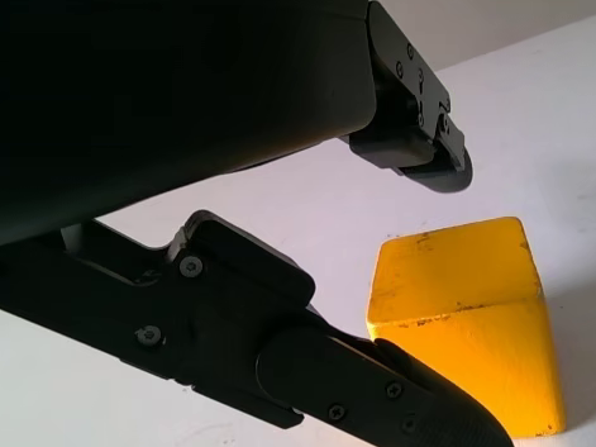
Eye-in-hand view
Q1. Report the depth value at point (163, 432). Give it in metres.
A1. 0.210 m

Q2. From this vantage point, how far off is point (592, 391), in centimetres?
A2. 15.4 cm

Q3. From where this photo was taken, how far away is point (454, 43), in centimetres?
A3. 48.0 cm

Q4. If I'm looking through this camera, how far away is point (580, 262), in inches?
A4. 8.0 in

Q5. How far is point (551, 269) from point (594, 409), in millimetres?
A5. 70 mm

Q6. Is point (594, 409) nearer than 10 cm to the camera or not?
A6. no

